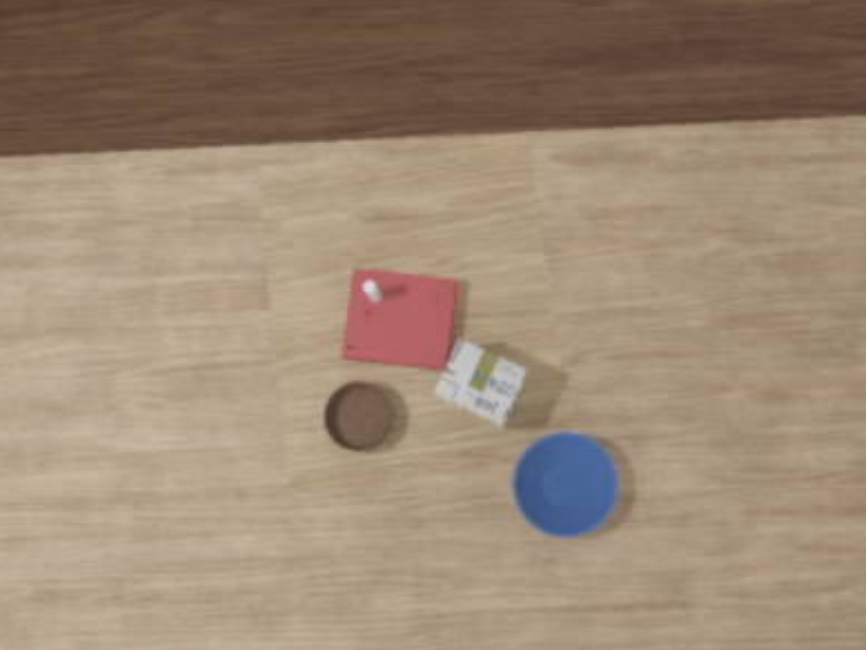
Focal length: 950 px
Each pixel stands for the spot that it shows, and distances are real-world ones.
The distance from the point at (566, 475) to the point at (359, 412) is 24.2 cm.
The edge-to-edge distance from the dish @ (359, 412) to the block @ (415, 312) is 2.4 cm.
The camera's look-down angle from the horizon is 79 deg.
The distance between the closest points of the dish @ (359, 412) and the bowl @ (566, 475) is 14.1 cm.
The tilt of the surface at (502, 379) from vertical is 90 deg.
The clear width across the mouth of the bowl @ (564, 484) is 10.4 cm.
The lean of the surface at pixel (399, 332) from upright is 90 deg.
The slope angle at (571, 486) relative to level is 1 deg.
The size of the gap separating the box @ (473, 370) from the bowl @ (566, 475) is 3.5 cm.
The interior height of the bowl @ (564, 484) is 2.7 cm.
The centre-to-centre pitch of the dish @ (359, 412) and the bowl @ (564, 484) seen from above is 23.7 cm.
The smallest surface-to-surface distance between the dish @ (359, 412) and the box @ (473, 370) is 4.9 cm.
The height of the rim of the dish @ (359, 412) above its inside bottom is 2.2 cm.
